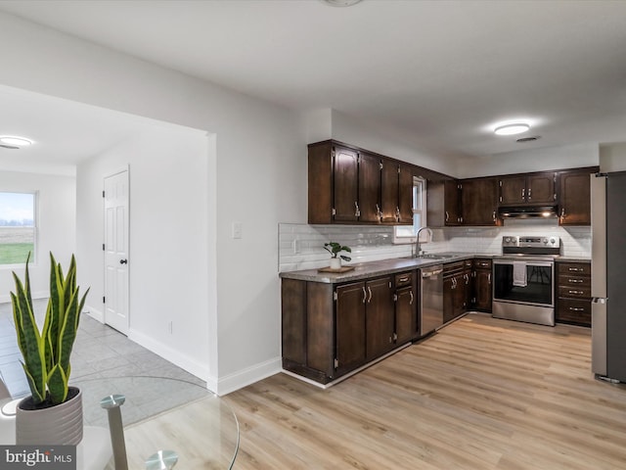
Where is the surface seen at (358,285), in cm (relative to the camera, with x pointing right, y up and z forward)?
(41, -45, 323)

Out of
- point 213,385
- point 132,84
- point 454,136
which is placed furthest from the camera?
point 454,136

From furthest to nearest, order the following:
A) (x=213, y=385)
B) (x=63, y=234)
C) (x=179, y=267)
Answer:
(x=63, y=234) > (x=179, y=267) > (x=213, y=385)

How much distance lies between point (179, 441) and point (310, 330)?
1.81 meters

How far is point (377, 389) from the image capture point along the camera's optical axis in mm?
2959

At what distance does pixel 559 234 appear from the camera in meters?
5.36

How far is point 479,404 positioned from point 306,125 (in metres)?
2.89

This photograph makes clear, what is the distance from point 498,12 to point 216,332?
2.86 m

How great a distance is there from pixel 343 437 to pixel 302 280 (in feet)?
4.30

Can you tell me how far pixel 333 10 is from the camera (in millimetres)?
1950

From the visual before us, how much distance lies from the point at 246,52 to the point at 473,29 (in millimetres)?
1430

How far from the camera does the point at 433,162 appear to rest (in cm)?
550

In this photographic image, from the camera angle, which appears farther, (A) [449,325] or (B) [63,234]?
(B) [63,234]

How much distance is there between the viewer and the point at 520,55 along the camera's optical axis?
2.49 m

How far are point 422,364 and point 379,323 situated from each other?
579mm

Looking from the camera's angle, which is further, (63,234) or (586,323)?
(63,234)

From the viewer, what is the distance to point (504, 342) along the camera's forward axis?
4.20 m

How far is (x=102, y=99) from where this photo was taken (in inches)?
89.7

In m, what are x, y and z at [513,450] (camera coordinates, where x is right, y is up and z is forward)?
(1.19, -1.28, 2.14)

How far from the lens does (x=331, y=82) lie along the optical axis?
2.91 m

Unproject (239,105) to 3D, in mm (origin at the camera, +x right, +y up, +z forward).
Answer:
(-633, 1111, 3086)

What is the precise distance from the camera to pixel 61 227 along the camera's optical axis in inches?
289
